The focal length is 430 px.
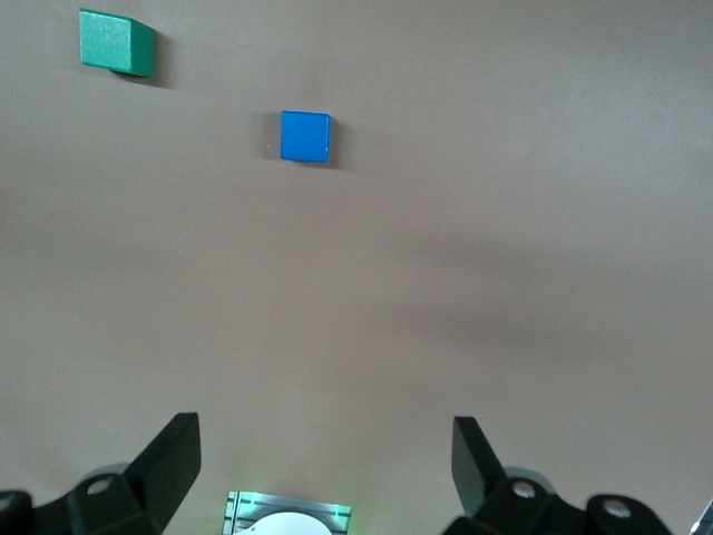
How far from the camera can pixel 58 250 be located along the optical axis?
1.733ft

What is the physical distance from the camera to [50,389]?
591mm

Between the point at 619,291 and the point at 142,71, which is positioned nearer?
the point at 142,71

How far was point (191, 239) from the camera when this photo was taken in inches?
20.87

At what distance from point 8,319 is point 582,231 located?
2.458 ft

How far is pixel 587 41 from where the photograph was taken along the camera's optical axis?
0.475 meters

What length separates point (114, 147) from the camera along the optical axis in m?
0.492

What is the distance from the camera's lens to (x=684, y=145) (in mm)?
517

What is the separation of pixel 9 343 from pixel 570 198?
751 mm

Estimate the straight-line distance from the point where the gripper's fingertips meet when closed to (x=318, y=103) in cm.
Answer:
40.7

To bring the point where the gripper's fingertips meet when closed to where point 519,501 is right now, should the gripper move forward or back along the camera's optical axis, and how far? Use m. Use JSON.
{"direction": "back", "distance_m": 0.064}

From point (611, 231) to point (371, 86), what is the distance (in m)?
0.353

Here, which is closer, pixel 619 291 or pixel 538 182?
pixel 538 182

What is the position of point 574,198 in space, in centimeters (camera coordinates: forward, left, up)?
(53.3, -26.7, 8.7)

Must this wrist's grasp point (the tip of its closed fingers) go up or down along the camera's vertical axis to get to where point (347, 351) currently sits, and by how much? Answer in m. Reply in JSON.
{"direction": "down", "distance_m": 0.053}

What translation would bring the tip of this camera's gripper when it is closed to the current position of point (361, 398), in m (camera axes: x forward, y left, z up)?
(0.452, -0.014, -0.125)

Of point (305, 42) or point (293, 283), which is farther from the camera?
point (293, 283)

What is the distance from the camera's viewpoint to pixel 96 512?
97 mm

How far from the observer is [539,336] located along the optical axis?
23.38 inches

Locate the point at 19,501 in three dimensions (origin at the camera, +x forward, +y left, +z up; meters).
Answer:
(0.104, 0.082, -0.056)

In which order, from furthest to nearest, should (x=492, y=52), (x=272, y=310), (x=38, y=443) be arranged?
1. (x=38, y=443)
2. (x=272, y=310)
3. (x=492, y=52)

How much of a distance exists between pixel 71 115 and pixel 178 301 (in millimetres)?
245

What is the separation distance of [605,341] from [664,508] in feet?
1.163

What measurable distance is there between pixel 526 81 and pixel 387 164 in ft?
0.597

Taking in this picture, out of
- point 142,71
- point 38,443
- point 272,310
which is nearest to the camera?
point 142,71

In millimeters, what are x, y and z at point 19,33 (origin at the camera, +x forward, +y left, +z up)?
(451, 358, 248)

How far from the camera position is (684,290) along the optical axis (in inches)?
22.83
